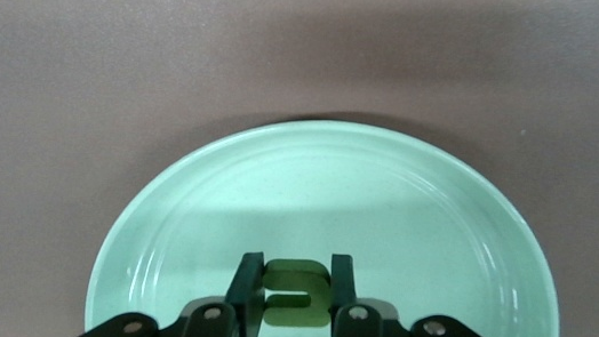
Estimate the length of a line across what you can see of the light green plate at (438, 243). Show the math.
Actual size ≈ 17.0 cm
Edge pixels: (121, 214), (545, 262)
Size in pixels = √((545 − 121)² + (262 − 214)²) = 427 px
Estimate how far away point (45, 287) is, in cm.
21.2
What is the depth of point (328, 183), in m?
0.193
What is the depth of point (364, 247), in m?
0.201
